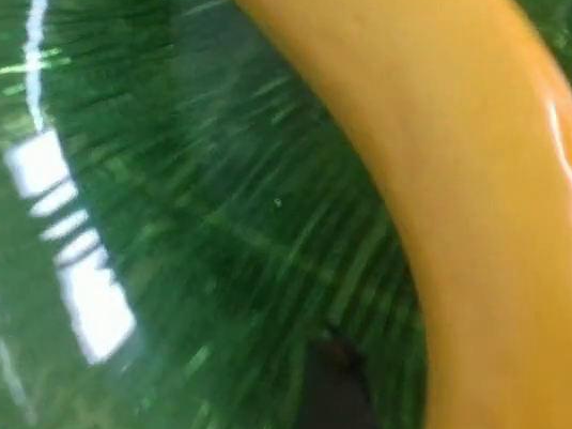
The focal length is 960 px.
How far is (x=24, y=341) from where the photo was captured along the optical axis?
0.177 m

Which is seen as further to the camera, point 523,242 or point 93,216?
point 93,216

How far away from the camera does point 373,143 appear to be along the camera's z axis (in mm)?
135

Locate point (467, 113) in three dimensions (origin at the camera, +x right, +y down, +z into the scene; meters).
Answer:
(0.024, -0.013, 0.129)

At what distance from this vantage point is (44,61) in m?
0.184

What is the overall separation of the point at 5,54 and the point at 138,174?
3.5cm

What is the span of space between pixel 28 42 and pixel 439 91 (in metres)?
0.091

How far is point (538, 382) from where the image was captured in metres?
0.126

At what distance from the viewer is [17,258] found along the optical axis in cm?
18.0

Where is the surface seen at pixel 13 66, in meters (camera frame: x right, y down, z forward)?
(-0.053, -0.029, 0.183)

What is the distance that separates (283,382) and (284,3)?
0.244 feet

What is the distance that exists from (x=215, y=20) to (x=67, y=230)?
5.0cm

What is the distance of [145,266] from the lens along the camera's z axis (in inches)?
7.31

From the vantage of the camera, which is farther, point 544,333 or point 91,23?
point 91,23

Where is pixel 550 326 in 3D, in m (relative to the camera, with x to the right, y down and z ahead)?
(0.033, 0.014, 0.126)

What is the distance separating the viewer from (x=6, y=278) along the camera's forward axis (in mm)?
178

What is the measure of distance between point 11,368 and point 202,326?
36mm

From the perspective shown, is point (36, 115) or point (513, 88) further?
point (36, 115)

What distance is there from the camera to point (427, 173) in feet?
0.430

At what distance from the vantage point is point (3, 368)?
17.4 cm

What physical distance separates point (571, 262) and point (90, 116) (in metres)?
0.099
